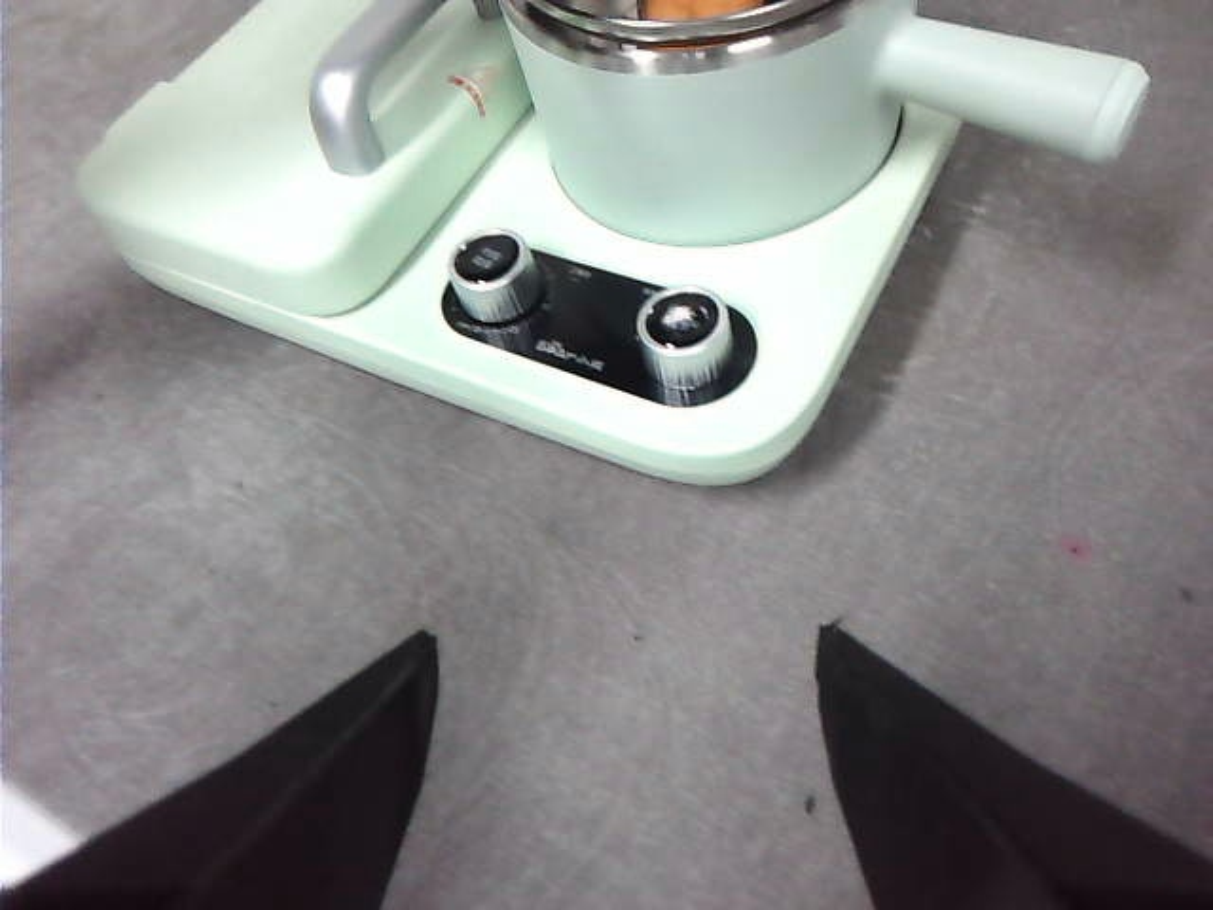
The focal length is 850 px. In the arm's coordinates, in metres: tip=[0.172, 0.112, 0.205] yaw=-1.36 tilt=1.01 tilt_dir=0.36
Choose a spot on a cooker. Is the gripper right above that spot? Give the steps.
Cooker: at (626, 406)
Going straight down, the gripper lands at: (753, 882)
Error right in the picture: about -0.027 m
Error up in the picture: about 0.146 m
Picture right, in the arm's axes = (cos(yaw), sin(yaw)) = (cos(-1.36), sin(-1.36)) = (0.209, -0.978)
Picture up, in the arm's axes = (-sin(yaw), cos(yaw)) = (0.978, 0.209)
Move = error right * picture right + error up * picture up = -0.027 * (0.209, -0.978) + 0.146 * (0.978, 0.209) = (0.137, 0.057) m
Target = tip + move = (0.172, 0.112) + (0.137, 0.057) = (0.309, 0.169) m
Distance to move = sqrt(0.137^2 + 0.057^2) = 0.148 m
Lined up (within 0.02 m)? 0.148 >= 0.02, so no
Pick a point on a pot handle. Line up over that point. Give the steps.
Pot handle: at (1014, 86)
Going straight down, the gripper lands at: (753, 882)
Error right in the picture: about 0.114 m
Error up in the picture: about 0.211 m
Picture right, in the arm's axes = (cos(yaw), sin(yaw)) = (cos(-1.36), sin(-1.36)) = (0.209, -0.978)
Picture up, in the arm's axes = (-sin(yaw), cos(yaw)) = (0.978, 0.209)
Move = error right * picture right + error up * picture up = 0.114 * (0.209, -0.978) + 0.211 * (0.978, 0.209) = (0.230, -0.067) m
Target = tip + move = (0.172, 0.112) + (0.230, -0.067) = (0.402, 0.045) m
Distance to move = sqrt(0.230^2 + (-0.067)^2) = 0.240 m
Already lined up (within 0.02 m)? 0.240 >= 0.02, so no
